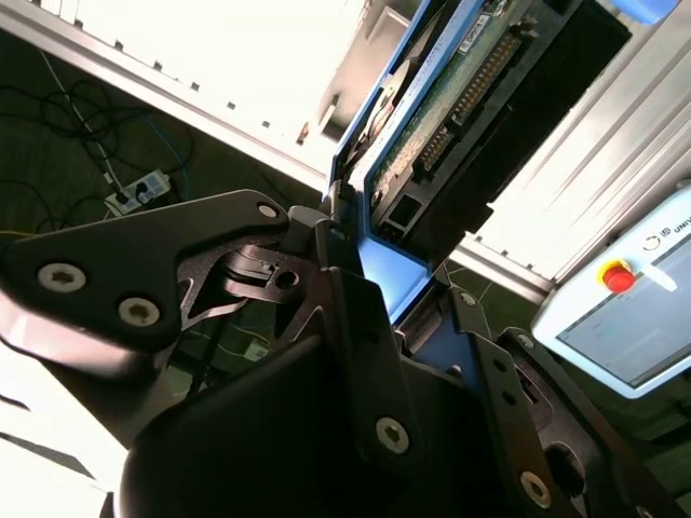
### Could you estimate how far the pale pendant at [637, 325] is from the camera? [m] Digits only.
0.532

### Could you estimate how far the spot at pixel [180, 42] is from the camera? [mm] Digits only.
416

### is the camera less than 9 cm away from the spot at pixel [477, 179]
no

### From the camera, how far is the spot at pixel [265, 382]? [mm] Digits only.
72

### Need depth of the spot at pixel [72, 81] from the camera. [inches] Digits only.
49.2

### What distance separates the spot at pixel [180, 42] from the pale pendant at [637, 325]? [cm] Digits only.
61.8

